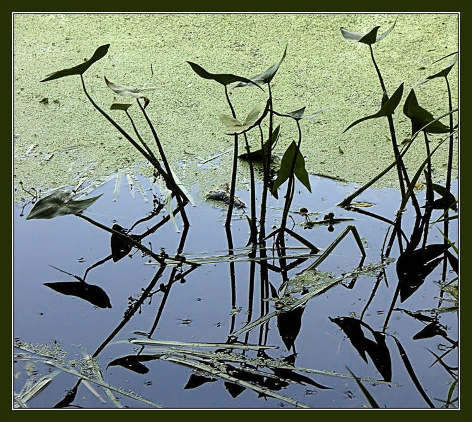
Input: How far does the camera sit from the plant stem near (x=391, y=129)? [m] A rough figure will do.
Output: 2.1
Input: Is the plant stem near (x=391, y=129)'s width under 0.02 meters? Return a boolean.
Output: true
